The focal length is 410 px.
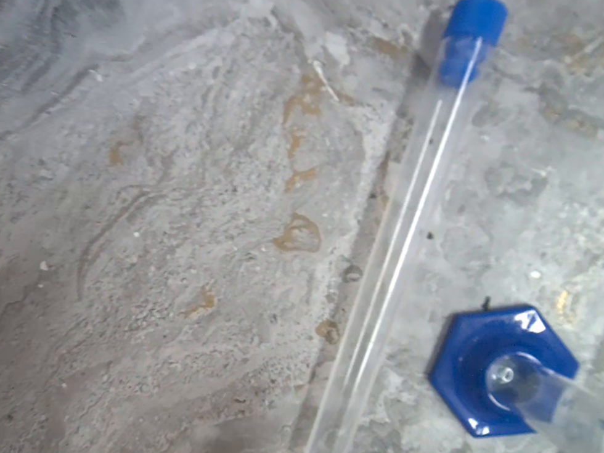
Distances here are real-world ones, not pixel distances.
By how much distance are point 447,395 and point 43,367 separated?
15.4 centimetres

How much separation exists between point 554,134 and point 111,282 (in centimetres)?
15.9

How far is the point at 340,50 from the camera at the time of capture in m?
0.153

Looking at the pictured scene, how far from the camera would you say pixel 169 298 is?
0.150 metres

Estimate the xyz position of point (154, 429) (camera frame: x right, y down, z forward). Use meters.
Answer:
(-0.058, 0.075, 0.148)

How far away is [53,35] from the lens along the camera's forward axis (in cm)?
15.6

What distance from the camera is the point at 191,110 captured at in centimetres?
15.3

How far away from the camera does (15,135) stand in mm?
155

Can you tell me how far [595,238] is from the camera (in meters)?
0.147

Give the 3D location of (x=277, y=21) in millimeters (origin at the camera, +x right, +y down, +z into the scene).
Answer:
(-10, -65, 154)

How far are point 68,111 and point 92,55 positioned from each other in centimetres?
2.1

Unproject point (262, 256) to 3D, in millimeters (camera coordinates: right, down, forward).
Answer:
(-15, 11, 150)

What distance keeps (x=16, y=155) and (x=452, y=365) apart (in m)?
0.178

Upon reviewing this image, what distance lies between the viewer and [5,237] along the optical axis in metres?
0.153

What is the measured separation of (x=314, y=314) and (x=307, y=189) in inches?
1.63

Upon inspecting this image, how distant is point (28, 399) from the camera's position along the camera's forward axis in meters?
0.150

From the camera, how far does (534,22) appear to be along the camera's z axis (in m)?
0.152

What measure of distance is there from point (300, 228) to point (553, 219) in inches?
3.18
